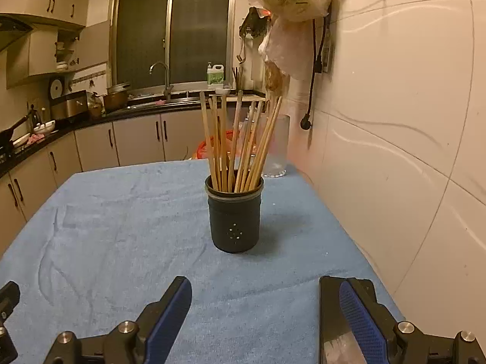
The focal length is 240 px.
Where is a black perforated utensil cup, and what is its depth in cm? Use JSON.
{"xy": [233, 212], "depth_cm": 30.6}
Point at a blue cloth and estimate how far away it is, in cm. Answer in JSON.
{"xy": [101, 252], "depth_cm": 31.5}
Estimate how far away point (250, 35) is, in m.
1.55
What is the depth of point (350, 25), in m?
0.42
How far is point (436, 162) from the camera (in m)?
0.29
